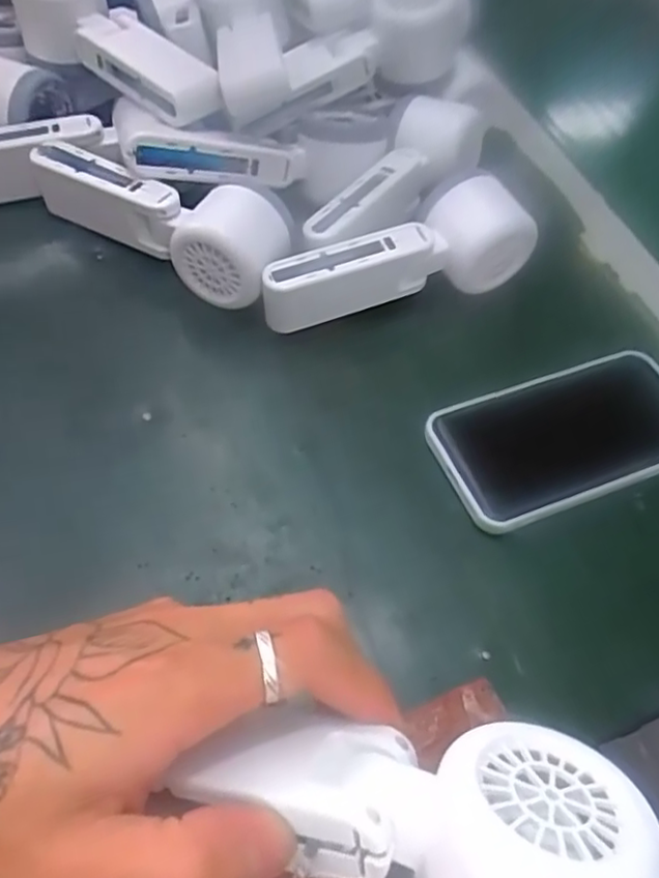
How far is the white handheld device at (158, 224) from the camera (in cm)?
39.7
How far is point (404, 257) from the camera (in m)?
0.370
